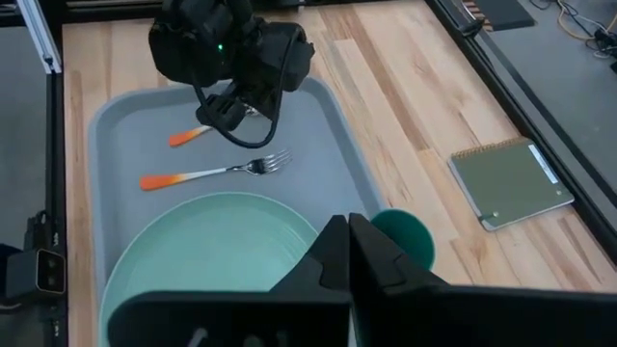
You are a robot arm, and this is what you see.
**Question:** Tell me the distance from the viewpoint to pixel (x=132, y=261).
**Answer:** 34.7 cm.

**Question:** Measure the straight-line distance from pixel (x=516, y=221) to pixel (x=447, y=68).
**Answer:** 33.2 cm.

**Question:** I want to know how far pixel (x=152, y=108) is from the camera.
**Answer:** 48.1 cm.

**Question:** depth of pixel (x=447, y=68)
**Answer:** 63.1 cm.

